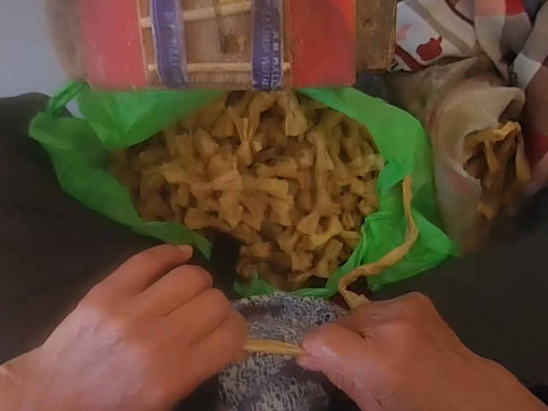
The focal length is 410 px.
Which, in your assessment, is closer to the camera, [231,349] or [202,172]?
[231,349]

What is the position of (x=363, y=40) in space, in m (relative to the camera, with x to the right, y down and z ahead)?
(0.059, -0.109, 0.268)

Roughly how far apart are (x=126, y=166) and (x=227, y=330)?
29.3cm

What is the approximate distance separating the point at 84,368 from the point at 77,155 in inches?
7.75

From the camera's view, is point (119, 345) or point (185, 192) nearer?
point (119, 345)

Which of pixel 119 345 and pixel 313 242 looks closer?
pixel 119 345

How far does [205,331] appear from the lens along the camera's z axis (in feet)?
0.80

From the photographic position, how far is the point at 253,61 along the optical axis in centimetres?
24.1

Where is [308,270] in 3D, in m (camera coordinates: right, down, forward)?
(0.042, 0.078, 0.494)

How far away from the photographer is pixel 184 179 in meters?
0.42

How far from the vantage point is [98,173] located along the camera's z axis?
387 millimetres

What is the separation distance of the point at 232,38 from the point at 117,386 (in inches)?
8.11

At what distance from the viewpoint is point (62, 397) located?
23.8 centimetres

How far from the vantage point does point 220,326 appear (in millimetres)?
249

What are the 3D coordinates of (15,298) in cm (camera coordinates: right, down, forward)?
(-18.7, 6.7, 31.7)

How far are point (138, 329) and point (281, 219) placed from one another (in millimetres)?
252

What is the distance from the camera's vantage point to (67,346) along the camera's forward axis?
24.2cm

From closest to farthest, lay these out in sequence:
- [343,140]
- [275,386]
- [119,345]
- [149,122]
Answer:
[119,345], [275,386], [149,122], [343,140]

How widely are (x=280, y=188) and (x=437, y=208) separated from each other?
0.23 meters

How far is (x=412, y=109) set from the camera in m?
0.56

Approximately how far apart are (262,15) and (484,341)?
0.60 meters

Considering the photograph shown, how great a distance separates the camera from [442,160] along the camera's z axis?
1.610ft

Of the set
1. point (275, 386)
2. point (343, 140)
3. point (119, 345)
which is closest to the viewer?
point (119, 345)
